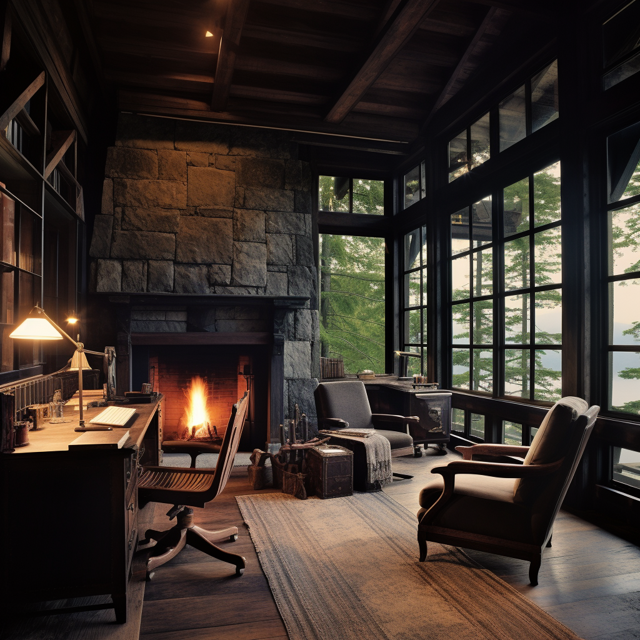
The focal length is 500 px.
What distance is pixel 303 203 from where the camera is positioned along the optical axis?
5.88 metres

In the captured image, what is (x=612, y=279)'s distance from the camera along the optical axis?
3621mm

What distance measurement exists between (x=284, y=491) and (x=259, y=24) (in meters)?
3.94

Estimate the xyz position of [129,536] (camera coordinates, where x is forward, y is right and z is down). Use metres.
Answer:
(2.45, -0.94, 1.07)

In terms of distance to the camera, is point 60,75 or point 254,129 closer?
point 60,75

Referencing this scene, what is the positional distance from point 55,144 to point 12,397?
9.45 ft

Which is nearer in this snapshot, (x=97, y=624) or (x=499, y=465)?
(x=97, y=624)

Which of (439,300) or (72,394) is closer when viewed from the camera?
(72,394)

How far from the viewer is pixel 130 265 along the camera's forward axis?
17.2 ft

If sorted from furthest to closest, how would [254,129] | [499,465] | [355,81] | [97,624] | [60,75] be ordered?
[254,129]
[355,81]
[60,75]
[499,465]
[97,624]

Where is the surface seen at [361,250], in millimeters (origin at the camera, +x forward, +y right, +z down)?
(8367, 702, -1177)

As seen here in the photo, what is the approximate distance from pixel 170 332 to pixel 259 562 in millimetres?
3128

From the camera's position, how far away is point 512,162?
14.9 feet

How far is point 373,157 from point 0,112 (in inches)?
185

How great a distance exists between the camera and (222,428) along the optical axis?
6.00 meters

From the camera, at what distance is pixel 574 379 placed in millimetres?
3750

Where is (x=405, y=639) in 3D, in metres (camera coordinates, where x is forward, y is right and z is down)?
(2.13, 0.37, 1.38)

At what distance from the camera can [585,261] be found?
3.70 m

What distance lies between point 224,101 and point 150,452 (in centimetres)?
359

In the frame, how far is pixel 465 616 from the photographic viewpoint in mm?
2309

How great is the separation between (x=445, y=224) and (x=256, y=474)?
3508mm

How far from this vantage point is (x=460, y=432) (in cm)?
552

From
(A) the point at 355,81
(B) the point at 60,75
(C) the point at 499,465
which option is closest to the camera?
(C) the point at 499,465
